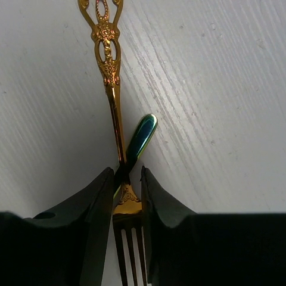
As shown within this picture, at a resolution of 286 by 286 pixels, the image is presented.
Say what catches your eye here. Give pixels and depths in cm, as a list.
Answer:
- gold fork (108, 77): 14.2 cm
- iridescent green-blue utensil handle (142, 136): 14.8 cm

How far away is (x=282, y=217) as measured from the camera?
0.034m

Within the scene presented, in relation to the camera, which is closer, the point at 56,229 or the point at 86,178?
the point at 56,229

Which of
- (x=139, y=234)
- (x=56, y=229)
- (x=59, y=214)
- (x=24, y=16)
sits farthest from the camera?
(x=139, y=234)

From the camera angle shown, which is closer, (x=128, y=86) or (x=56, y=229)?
(x=56, y=229)

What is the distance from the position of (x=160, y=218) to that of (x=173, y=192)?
91 millimetres

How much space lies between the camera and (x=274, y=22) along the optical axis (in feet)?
0.474

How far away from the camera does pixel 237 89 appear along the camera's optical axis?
149 millimetres

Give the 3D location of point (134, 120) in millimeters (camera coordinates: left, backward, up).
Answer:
(5, -147, 14)

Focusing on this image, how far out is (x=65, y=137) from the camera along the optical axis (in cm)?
14.6

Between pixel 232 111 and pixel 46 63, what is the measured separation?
11.9cm

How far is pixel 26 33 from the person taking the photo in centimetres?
13.5

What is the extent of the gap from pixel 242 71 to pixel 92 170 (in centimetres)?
11.4

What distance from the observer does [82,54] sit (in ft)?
0.456

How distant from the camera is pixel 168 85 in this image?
146mm

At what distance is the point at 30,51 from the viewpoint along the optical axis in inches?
5.36

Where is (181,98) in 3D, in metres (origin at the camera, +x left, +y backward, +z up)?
(-0.024, -0.148, 0.028)

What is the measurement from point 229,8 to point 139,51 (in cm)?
6.0
